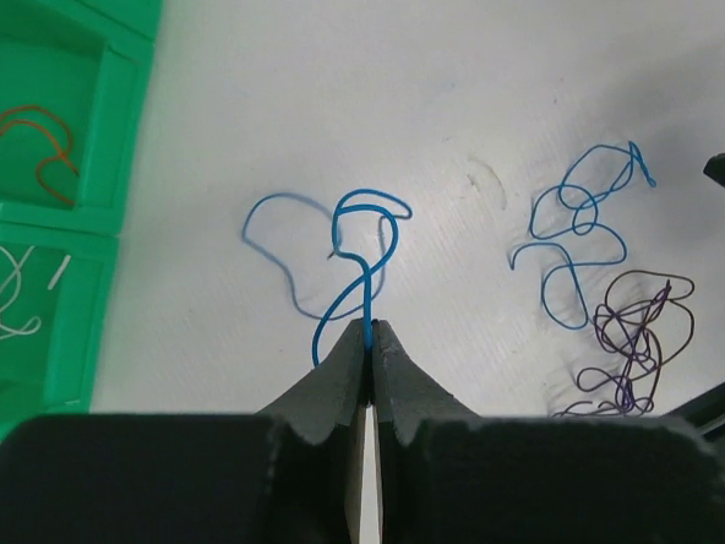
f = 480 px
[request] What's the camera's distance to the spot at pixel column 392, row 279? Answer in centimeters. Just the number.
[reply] 34.3
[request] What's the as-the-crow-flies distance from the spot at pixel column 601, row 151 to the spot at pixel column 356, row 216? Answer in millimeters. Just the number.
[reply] 189
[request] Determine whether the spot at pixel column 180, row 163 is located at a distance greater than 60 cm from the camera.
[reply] no
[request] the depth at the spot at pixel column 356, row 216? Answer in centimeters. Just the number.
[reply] 33.7
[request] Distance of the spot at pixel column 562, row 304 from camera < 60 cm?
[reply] yes
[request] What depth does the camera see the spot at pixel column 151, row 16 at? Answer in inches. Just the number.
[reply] 11.4
